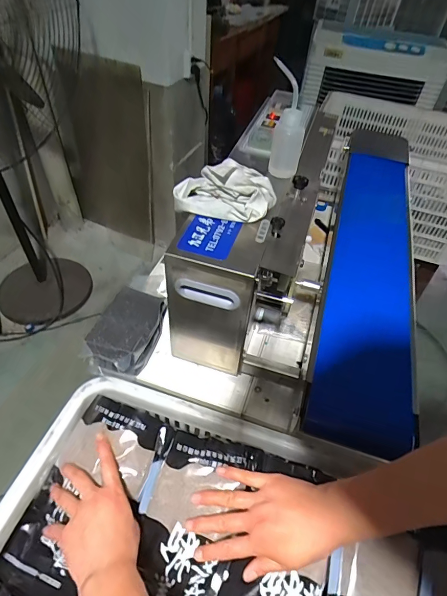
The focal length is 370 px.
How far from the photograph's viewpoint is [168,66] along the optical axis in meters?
1.31

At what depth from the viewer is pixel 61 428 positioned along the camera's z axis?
0.50 m

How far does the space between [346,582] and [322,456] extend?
0.15 m

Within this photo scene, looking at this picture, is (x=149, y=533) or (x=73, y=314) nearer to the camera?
(x=149, y=533)

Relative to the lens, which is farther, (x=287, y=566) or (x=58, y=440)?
(x=58, y=440)

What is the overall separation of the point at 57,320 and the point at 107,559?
1414 millimetres

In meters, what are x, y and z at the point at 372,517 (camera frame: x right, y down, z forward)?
(0.142, 0.210, 0.351)

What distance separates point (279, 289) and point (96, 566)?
45.2 centimetres

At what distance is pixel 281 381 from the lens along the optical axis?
0.68m

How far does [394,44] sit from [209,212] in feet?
5.63

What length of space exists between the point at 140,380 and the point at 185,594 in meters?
0.34

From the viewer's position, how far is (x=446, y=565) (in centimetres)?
38.9

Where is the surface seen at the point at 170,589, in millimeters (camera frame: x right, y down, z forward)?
(-59, 321, 405)

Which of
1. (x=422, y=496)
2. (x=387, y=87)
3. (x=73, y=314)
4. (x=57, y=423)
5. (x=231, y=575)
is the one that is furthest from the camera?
(x=387, y=87)

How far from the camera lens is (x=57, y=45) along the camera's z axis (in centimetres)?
132.4

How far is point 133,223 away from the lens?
2004 mm

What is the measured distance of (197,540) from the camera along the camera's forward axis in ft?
1.37

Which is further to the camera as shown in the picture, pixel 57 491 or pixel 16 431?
pixel 16 431

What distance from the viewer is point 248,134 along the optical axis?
2.392ft

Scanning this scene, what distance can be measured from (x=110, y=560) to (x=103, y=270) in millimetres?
1627

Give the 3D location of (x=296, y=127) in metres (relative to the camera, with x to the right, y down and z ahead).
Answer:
(0.118, -0.276, 0.593)

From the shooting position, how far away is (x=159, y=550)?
42.7 cm

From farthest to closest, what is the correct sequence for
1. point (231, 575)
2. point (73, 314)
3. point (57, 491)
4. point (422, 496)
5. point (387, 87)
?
point (387, 87) > point (73, 314) > point (57, 491) > point (231, 575) > point (422, 496)
